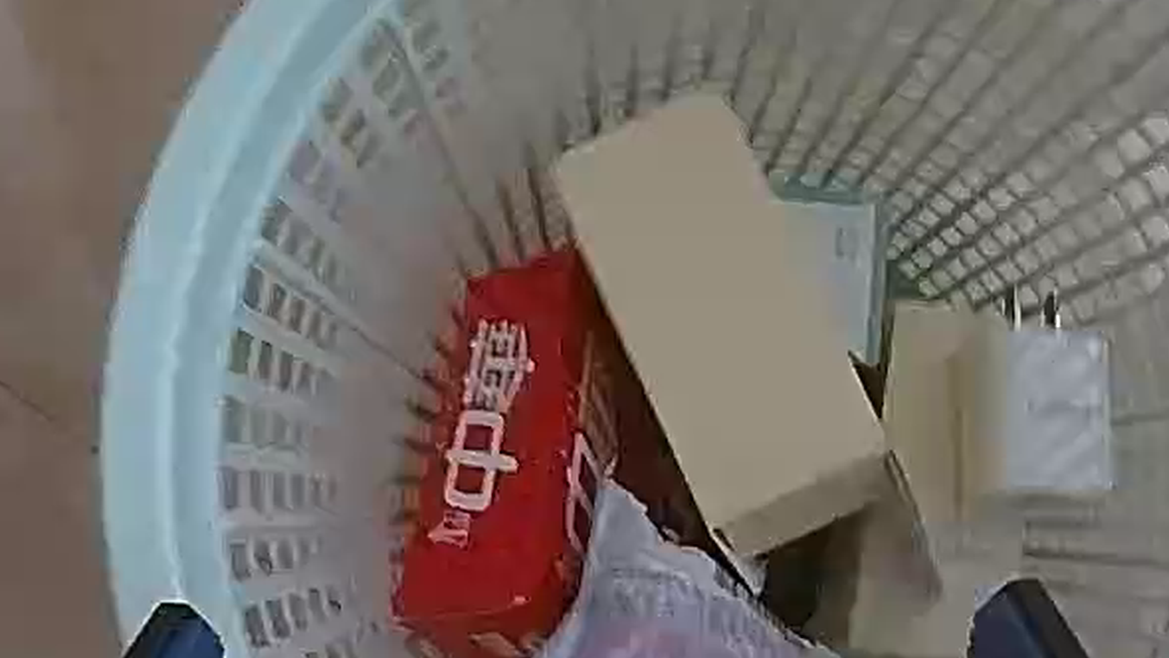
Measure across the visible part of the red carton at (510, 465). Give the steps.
Real size ≈ 4.1 cm
Opposite edges: (418, 444), (594, 484)
Size in pixels = √((594 - 418)² + (484 - 444)²) = 180 px
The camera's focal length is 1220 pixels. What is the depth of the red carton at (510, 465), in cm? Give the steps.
Depth = focal length · real size / size in pixels = 1220 · 4.1 / 180 = 27.8 cm
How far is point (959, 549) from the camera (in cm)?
31.1
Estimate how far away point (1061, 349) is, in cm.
30.6
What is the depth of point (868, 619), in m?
0.308
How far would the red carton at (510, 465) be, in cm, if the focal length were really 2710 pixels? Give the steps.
Depth = focal length · real size / size in pixels = 2710 · 4.1 / 180 = 61.7 cm
